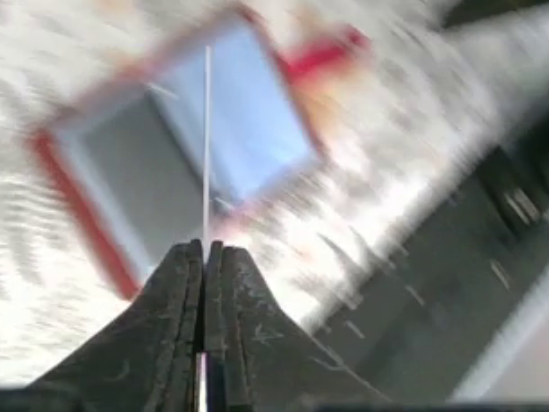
**Could you check if the spot at pixel (503, 170) is closer to the camera than 1200 millimetres?**
yes

**Tell me the distance between the camera and the spot at pixel (166, 288). No need to be exact.**
114 millimetres

**What's the camera's distance to the spot at pixel (427, 268)? No need to be exact.**
544 millimetres

**which one is more distant the spot at pixel (438, 261) or the spot at pixel (179, 184)**
the spot at pixel (438, 261)

**How far does the spot at pixel (166, 288) sit from the spot at pixel (521, 53)? No need to be exact.**
551 millimetres

**how far away is the spot at pixel (492, 38) from the camera in this shot
No need to be exact.**
588 millimetres

